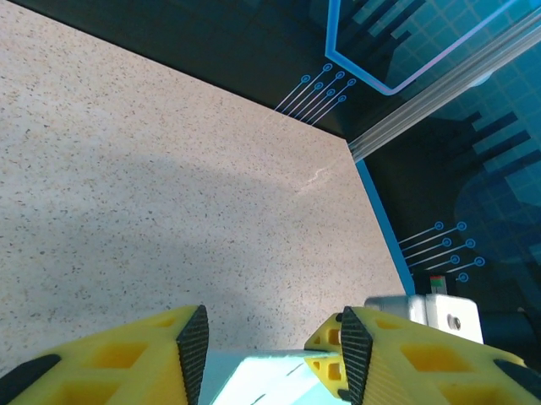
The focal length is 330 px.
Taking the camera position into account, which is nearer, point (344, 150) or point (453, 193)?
point (453, 193)

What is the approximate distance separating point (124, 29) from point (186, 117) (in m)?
0.14

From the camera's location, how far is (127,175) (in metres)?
0.37

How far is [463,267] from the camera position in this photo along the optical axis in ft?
2.08

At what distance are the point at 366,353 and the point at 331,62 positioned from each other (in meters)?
0.58

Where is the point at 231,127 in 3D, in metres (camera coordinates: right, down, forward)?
(-0.063, -0.119, 0.529)

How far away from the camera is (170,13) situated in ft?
1.42

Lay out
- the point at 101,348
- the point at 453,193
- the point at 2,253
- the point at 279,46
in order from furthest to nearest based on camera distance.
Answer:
the point at 453,193 > the point at 279,46 > the point at 2,253 > the point at 101,348

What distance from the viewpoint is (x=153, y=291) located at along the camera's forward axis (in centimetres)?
32.5

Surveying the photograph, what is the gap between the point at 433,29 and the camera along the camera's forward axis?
0.56 meters

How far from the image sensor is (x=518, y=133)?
23.37 inches

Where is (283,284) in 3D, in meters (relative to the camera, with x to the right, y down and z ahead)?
(0.018, 0.111, 0.443)

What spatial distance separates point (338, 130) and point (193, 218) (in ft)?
1.58

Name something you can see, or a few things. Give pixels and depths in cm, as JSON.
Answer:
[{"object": "box", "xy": [263, 380], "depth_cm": 25.7}]

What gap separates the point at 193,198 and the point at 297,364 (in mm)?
235

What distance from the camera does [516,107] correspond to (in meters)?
0.60

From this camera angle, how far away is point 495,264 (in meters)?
0.59

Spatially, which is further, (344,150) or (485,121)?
(344,150)
